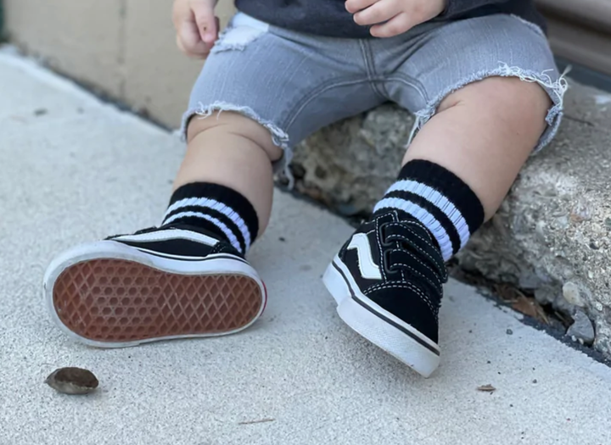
1. How wide should I open the fingers to get around the black sneaker located at 153,288 in centimetres? Number only.
7.1
2. Out of the distressed denim and the black sneaker located at 153,288, which is closer in?
black sneaker
3. Actual length of the distressed denim, please. Answer in centimetres. Number only.
26.7
4. how big is the black sneaker located at 153,288 lengthwise
Answer in centimetres. Number only.
14.1
